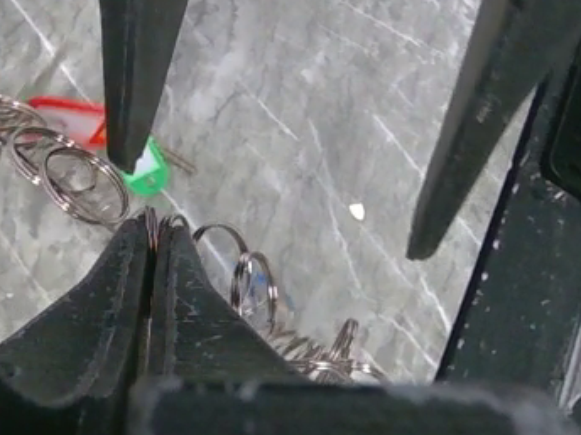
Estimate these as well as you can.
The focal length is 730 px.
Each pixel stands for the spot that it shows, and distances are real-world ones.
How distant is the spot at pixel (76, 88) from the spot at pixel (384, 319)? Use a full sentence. The actual distance between the spot at pixel (384, 319) and the spot at pixel (76, 88) is close to 197 millimeters.
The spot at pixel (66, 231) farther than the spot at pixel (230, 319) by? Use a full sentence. Seen from the camera, the spot at pixel (66, 231) lies further off than the spot at pixel (230, 319) by about 243 millimeters.
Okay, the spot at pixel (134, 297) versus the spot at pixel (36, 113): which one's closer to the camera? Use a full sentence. Depth-wise, of the spot at pixel (134, 297) and the spot at pixel (36, 113), the nearer is the spot at pixel (134, 297).
